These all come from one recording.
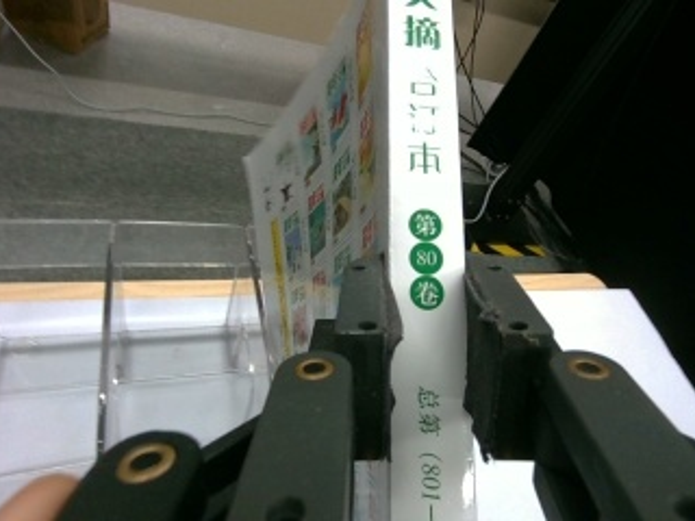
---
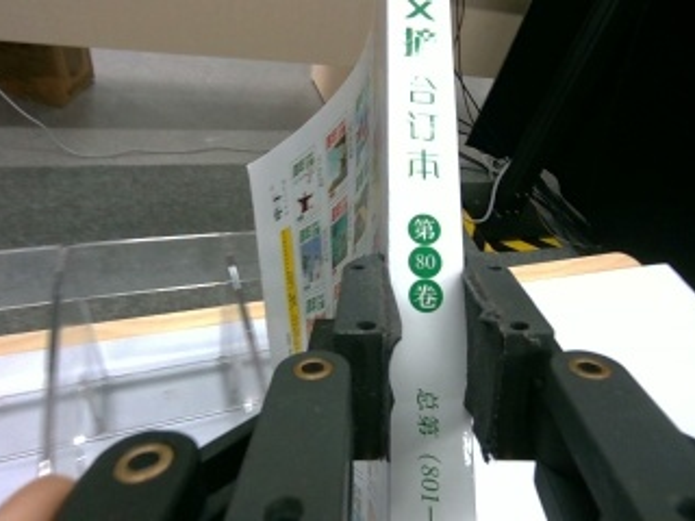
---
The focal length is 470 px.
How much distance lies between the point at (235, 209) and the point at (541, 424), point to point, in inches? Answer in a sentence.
The point at (235, 209) and the point at (541, 424) sit about 56.0 inches from each other.
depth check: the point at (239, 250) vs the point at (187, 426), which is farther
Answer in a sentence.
Checking the point at (239, 250) against the point at (187, 426), the farther from the camera turns out to be the point at (187, 426).
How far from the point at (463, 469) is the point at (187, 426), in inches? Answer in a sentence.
The actual distance between the point at (187, 426) and the point at (463, 469) is close to 10.6 inches.
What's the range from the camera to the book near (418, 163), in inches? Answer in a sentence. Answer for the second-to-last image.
The book near (418, 163) is at a depth of 4.6 inches.
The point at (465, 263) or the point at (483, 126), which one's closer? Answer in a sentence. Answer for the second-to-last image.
Between the point at (483, 126) and the point at (465, 263), the one closer to the camera is the point at (465, 263).
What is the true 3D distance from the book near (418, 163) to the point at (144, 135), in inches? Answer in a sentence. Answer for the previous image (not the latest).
Going straight from the book near (418, 163) to the point at (144, 135) covers 60.4 inches.
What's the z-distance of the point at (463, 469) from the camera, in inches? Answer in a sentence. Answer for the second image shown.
The camera is separated from the point at (463, 469) by 3.5 inches.
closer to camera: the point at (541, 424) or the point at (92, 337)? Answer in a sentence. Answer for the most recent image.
For the point at (541, 424) versus the point at (92, 337), closer to the camera is the point at (541, 424).
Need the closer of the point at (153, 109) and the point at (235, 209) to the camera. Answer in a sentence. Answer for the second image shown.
Between the point at (153, 109) and the point at (235, 209), the one that comes first in depth is the point at (235, 209).
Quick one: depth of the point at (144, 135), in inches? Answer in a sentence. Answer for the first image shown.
Seen from the camera, the point at (144, 135) lies at a depth of 57.9 inches.
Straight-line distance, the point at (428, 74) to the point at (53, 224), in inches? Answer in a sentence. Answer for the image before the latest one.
The vector from the point at (428, 74) to the point at (53, 224) has a length of 9.7 inches.
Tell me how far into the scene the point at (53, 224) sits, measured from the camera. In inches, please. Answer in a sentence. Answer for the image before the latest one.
Looking through the camera, the point at (53, 224) is about 11.1 inches away.
